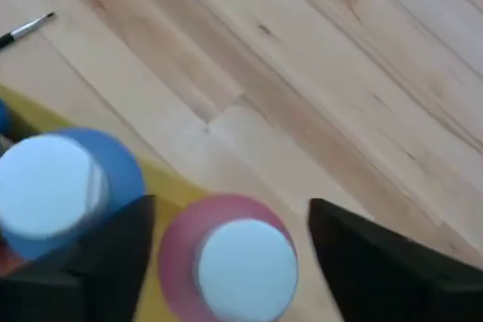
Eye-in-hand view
The correct sideways move for the gripper to line up with the blue bottle @ (x=64, y=193) is to the left.
The pink bottle @ (x=232, y=265) is placed, relative to the blue bottle @ (x=64, y=193), to the right in this shot.
Gripper direction (vertical, image) to get away from the blue bottle @ (x=64, y=193): down.
